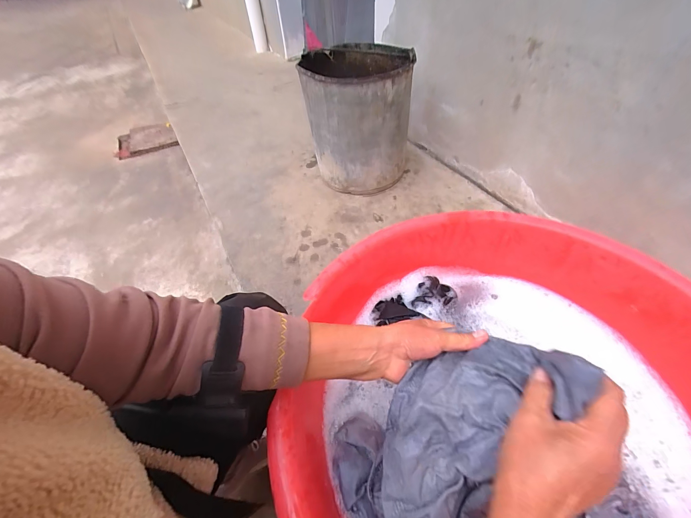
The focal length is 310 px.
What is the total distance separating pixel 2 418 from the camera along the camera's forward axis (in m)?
0.165

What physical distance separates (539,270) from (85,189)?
6.045ft

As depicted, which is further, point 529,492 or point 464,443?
point 464,443

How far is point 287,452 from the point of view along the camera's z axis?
334mm

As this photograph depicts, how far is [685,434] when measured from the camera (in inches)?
16.34

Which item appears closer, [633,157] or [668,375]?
[668,375]

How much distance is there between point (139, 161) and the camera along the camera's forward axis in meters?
1.743

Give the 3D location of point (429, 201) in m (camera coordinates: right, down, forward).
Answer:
(0.240, -0.165, 0.899)

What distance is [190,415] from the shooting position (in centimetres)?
30.2

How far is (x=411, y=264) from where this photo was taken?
599 millimetres

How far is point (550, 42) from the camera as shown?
59.1cm

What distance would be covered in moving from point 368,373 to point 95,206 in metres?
1.609

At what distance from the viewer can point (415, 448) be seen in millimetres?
298

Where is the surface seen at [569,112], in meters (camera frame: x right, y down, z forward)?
(0.440, -0.287, 0.616)

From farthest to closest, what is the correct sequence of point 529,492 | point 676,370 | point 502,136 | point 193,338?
point 502,136 → point 676,370 → point 193,338 → point 529,492

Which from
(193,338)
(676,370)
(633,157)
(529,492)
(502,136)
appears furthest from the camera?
(502,136)

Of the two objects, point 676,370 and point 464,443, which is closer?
point 464,443

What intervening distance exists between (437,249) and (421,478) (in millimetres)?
375

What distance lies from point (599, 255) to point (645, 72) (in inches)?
11.64

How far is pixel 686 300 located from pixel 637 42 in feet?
1.291

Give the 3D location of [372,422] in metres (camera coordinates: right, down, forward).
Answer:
(0.038, 0.228, 0.438)

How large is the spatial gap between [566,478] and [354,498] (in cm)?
24.0

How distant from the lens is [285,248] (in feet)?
2.563
